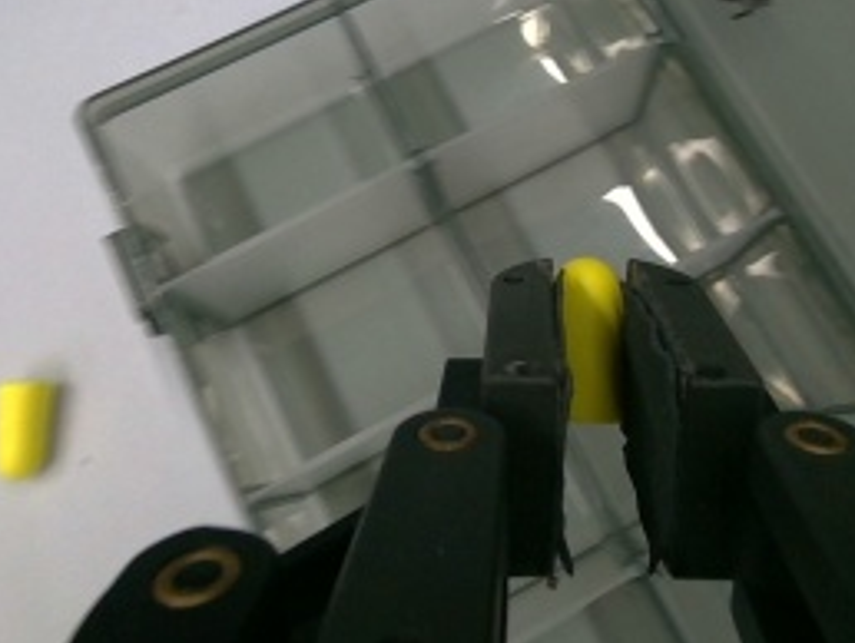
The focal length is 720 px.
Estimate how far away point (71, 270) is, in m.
0.198
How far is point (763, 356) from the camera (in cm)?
18.8
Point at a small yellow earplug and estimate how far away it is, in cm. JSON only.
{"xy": [28, 399], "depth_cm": 17.9}
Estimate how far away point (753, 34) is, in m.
0.204
